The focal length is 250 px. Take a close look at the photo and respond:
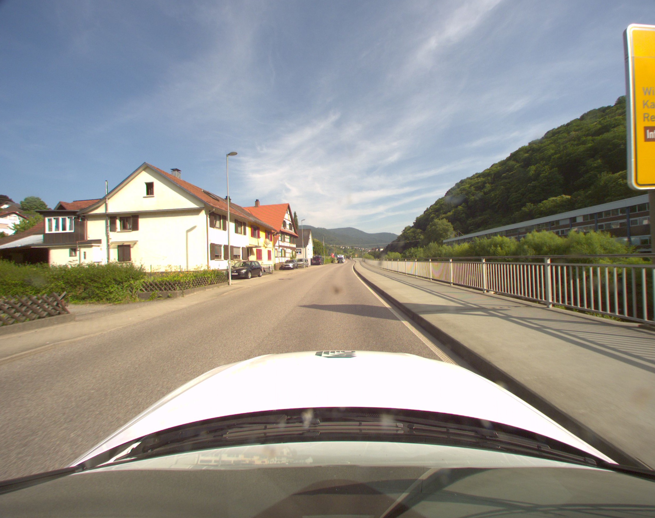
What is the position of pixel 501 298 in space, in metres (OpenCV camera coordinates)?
(4.95, 1.17, 7.14)

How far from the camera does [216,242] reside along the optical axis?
20249mm

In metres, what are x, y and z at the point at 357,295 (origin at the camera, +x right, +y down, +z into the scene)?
(1.08, 1.59, 10.58)

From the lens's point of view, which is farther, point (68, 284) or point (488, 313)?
point (68, 284)

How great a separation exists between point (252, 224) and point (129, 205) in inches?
430

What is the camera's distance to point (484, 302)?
6702mm

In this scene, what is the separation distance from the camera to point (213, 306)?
331 inches

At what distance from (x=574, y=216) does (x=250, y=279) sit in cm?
7651

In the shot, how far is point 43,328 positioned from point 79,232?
1996 cm

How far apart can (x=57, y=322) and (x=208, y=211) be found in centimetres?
1468

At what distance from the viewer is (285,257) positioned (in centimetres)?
4094

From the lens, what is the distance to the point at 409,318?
6.27m

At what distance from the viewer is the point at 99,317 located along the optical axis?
6.91 metres

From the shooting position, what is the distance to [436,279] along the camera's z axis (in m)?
12.1

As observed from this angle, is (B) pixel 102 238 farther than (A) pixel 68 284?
Yes

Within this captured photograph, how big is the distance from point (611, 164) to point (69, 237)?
30.0m

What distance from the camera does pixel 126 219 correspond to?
21970 mm

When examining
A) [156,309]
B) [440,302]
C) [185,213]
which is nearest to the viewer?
[440,302]

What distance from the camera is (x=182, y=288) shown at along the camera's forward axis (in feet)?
34.6

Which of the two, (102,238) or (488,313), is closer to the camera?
(488,313)

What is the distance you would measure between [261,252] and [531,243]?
147 feet

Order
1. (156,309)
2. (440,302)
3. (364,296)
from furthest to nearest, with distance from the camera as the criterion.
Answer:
(364,296), (156,309), (440,302)

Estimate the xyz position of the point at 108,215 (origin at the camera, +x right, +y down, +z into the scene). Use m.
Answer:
(-17.71, -3.24, 19.38)
